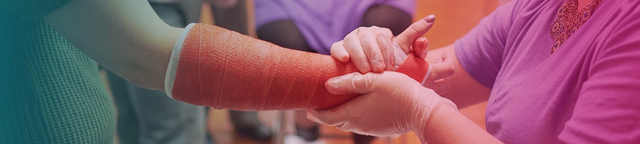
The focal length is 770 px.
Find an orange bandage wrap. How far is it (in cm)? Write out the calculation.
Pixel: (257, 73)
Opposite edges: (171, 67), (422, 79)
Size in the image = √((422 − 171)² + (79 − 67)²) = 251 px
Physical size ≈ 29.0 cm
Depth = focal length × physical size / size in the image = 770 × 29.0 / 251 = 89.0 cm
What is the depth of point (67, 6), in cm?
80.5
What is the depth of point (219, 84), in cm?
87.5
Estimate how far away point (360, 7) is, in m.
1.21
